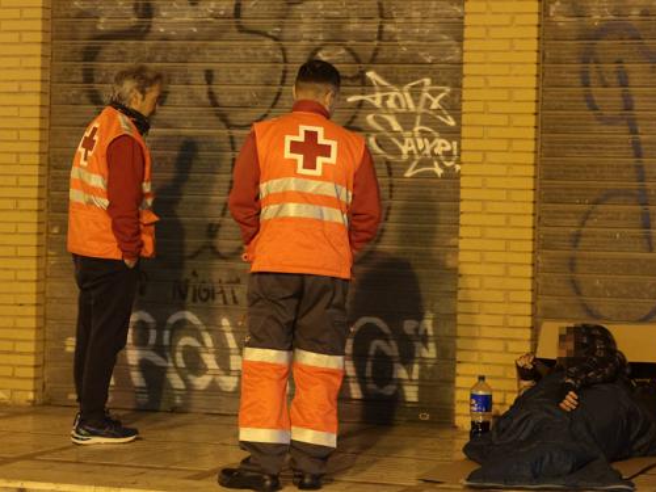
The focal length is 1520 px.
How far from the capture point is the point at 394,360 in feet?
33.2

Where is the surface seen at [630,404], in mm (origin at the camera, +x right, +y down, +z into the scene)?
(1725, 906, 8663)

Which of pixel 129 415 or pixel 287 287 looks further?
pixel 129 415

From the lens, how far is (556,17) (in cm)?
985

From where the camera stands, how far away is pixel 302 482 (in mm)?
7658

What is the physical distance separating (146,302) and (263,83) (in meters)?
1.72

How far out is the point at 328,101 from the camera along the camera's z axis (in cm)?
796

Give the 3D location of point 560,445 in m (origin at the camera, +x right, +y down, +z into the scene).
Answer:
(1.22, 1.04, 7.93)

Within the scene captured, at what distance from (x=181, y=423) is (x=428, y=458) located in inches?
77.0

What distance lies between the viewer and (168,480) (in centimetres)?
775

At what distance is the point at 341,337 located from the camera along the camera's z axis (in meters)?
7.79

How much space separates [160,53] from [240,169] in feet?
9.89

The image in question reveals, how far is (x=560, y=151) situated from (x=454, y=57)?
940 millimetres

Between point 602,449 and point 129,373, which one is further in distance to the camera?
point 129,373

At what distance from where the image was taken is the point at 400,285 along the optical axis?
1012cm

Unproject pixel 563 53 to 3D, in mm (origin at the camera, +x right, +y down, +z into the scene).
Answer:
(1526, -1250, 9845)

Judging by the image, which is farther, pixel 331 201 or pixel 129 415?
pixel 129 415

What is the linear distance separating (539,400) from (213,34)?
3698 mm

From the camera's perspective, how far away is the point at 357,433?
9.72m

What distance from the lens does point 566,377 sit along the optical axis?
8.60 m

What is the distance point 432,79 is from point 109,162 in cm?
239
